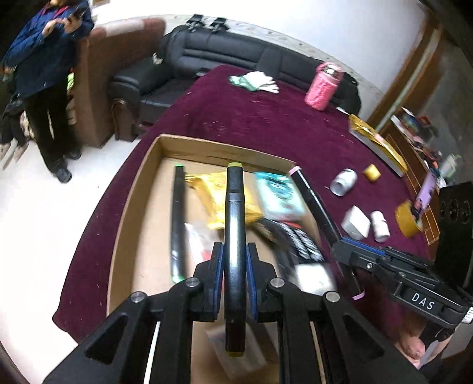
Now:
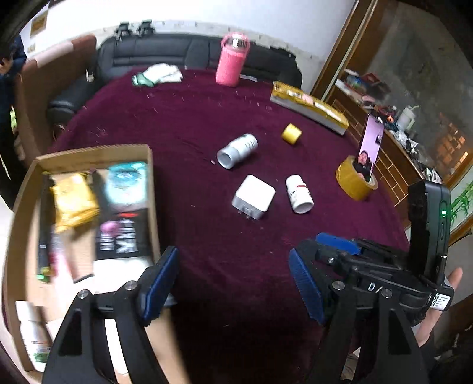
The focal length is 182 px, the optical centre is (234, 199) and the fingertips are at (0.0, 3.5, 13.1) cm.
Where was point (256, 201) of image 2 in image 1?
[361, 228]
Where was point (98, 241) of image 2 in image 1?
[293, 248]
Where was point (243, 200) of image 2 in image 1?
[354, 225]
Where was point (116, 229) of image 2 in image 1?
[297, 237]
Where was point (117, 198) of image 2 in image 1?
[279, 207]
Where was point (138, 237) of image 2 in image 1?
[316, 248]
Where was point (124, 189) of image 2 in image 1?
[285, 200]
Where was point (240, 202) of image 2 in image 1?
[350, 227]
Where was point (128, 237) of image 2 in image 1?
[312, 247]
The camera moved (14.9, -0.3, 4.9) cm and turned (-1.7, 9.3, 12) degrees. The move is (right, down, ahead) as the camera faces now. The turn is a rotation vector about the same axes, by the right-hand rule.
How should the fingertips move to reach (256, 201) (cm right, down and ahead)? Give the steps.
Same point in image 1: (361, 228)
Lens distortion: too large to triangulate
Depth ≈ 23.8 cm
Right of the camera = (x − centre x) × depth / focal length = (256 − 234) × 23.8 / 182 = 2.9 cm
Down from the camera = (y − centre y) × depth / focal length = (201 − 199) × 23.8 / 182 = 0.3 cm
From the fingertips = (right, down, depth) − fingertips = (2.9, 0.3, 23.8) − (0.0, 3.5, 13.1) = (2.9, -3.2, 10.7) cm
Between the fingers? no
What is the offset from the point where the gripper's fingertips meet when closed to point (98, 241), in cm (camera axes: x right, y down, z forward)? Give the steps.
Same point in image 1: (293, 248)
Lens distortion: too large to triangulate
Depth ≈ 11.7 cm
Right of the camera ≈ -11.2 cm
Down from the camera ≈ 3.5 cm
From the fingertips = (right, down, depth) − fingertips = (-11.2, 3.5, 11.7) − (0.0, 3.5, 13.1) = (-11.2, 0.0, -1.4) cm
Between the fingers? no
